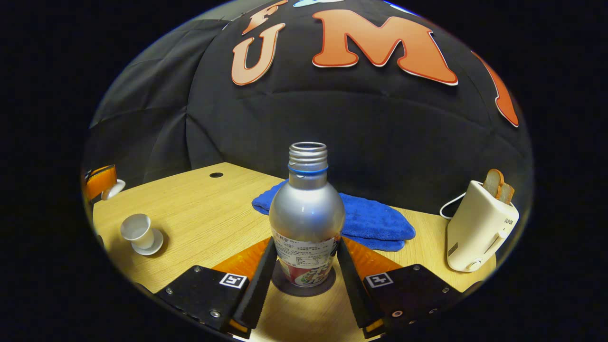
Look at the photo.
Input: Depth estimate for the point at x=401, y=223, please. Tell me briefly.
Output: The point at x=401, y=223 has a depth from the camera of 9.0 in.
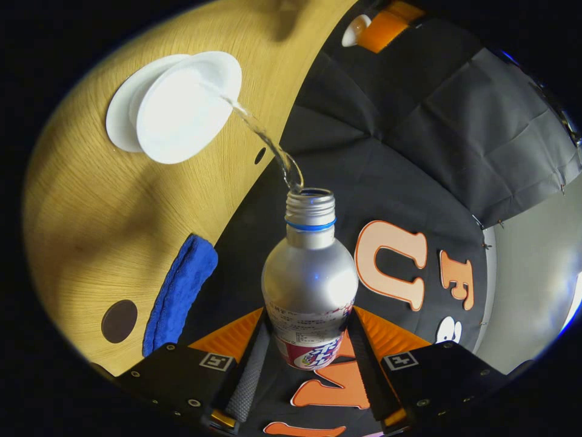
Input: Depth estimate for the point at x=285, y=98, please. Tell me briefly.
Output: The point at x=285, y=98 has a depth from the camera of 15.8 in.
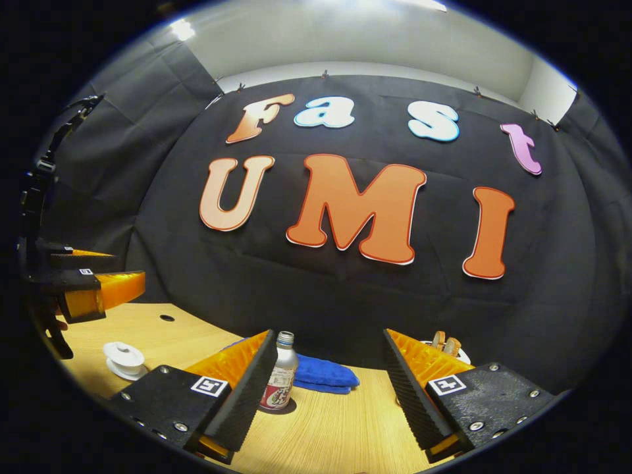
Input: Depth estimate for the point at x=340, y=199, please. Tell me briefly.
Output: The point at x=340, y=199 has a depth from the camera of 21.5 in.
